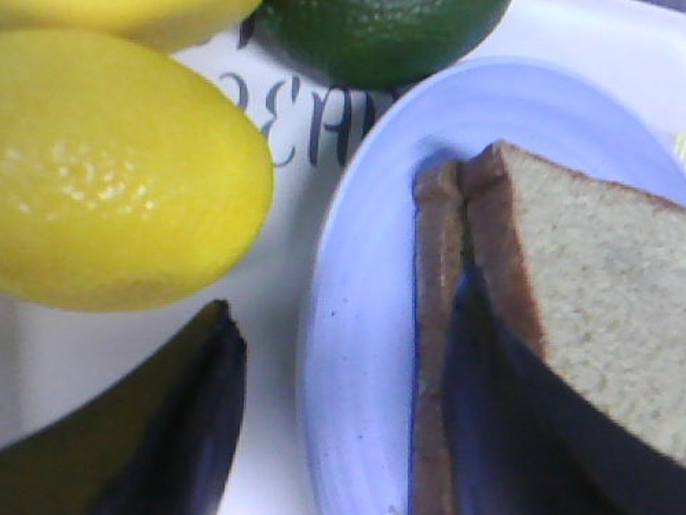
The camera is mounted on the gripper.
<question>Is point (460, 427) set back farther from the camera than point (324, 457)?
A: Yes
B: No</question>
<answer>B</answer>
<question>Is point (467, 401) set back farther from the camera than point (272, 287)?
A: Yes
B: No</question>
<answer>B</answer>
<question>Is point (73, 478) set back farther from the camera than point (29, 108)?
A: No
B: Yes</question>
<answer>A</answer>
